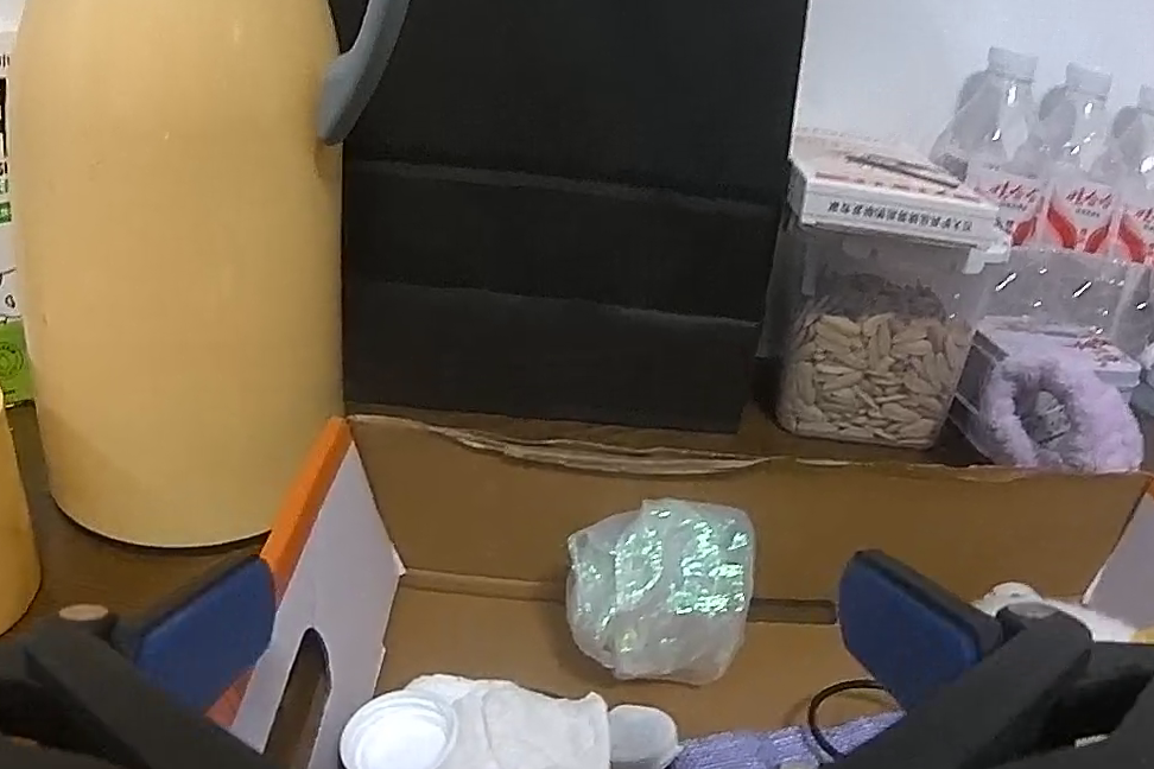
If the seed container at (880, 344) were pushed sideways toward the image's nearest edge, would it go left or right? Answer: Right.
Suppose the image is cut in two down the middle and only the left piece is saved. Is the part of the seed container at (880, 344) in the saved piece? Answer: No.
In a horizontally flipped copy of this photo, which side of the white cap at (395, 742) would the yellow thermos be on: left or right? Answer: Right.
